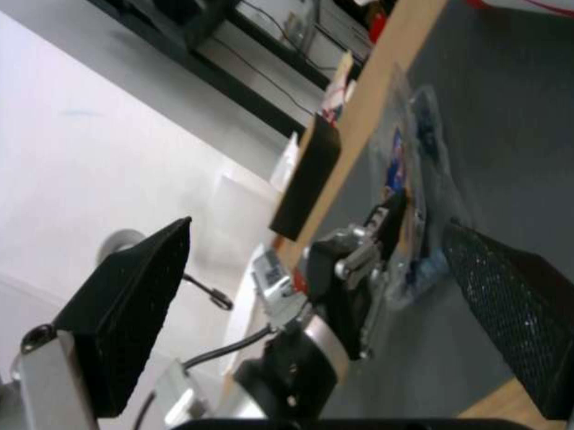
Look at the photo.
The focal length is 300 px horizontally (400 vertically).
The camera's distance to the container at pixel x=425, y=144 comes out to 0.36 meters.
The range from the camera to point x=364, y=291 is 0.24 meters.
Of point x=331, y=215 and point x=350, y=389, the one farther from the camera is point x=331, y=215.
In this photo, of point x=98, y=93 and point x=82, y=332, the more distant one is point x=98, y=93.
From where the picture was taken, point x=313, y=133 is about 0.66 meters away.
